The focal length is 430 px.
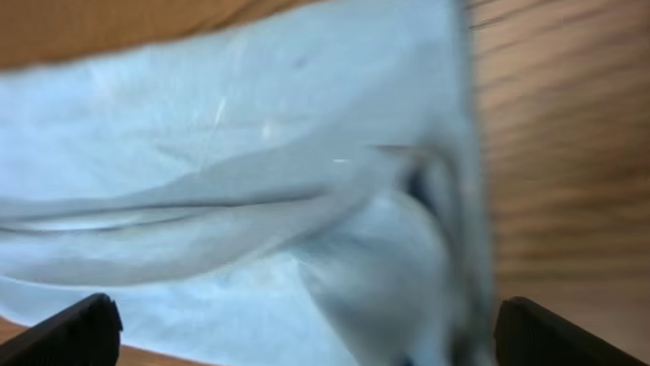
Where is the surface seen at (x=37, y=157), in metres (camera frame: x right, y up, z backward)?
(-0.205, 0.018, -0.294)

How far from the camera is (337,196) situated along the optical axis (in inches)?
7.93

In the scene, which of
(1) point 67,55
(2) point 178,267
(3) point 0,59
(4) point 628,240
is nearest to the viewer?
(4) point 628,240

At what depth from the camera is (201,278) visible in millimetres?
239

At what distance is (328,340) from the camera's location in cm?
21.6

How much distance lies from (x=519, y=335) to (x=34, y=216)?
331 mm

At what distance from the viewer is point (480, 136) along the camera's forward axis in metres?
0.172

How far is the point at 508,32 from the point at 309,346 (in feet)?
0.564

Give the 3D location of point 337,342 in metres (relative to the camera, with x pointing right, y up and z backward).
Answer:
(0.006, -0.078, -0.213)

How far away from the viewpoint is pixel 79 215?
280 millimetres

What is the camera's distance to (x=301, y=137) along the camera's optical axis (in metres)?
0.205

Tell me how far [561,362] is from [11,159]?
0.364m

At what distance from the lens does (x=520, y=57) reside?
16.1cm

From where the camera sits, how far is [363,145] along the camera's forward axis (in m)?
0.193

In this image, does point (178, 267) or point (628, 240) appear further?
point (178, 267)

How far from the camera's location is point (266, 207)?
21.7 cm

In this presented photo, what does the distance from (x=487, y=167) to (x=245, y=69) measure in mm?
123

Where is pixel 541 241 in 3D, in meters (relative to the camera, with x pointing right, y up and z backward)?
(0.084, -0.023, -0.170)

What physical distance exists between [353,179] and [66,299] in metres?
0.231

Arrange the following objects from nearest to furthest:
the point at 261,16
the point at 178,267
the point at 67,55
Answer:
the point at 261,16
the point at 178,267
the point at 67,55

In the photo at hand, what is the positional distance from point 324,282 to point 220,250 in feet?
0.198

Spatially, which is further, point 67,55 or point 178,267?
point 67,55
